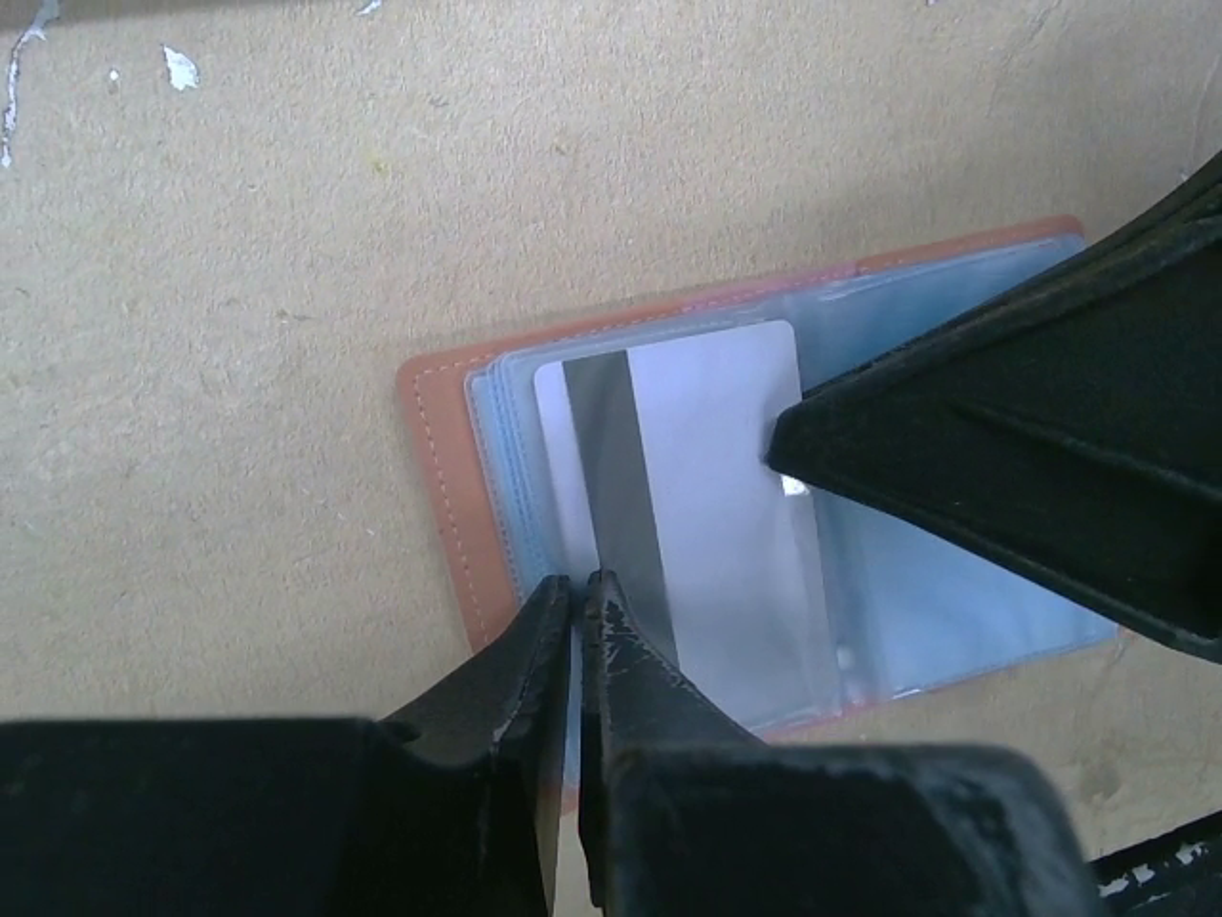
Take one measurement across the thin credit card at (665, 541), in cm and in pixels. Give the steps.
True size ≈ 5.4 cm
Edges: (566, 559), (814, 515)
Apparent size = √((814 − 566)² + (559 − 515)²) = 252 px
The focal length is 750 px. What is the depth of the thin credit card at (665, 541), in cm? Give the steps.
Depth = focal length × true size ÷ apparent size = 750 × 5.4 ÷ 252 = 16.1 cm
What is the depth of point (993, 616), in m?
0.17
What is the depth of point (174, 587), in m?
0.14
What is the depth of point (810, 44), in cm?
15.6
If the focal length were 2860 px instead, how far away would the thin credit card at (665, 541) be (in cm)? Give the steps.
Depth = focal length × true size ÷ apparent size = 2860 × 5.4 ÷ 252 = 61.3 cm
